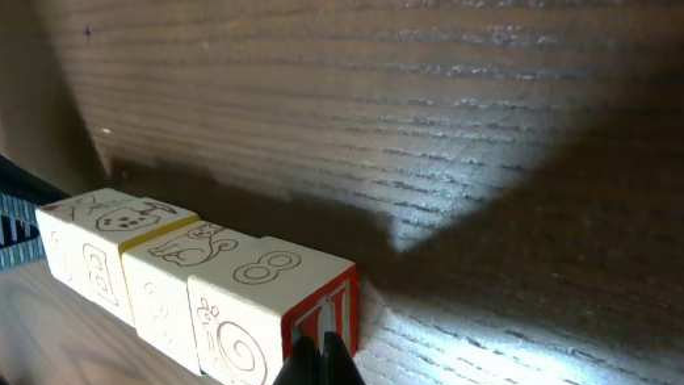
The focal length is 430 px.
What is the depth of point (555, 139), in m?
0.072
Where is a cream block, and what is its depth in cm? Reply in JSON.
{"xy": [180, 254], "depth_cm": 11.4}
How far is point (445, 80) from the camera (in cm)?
8.0
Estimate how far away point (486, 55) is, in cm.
7.4
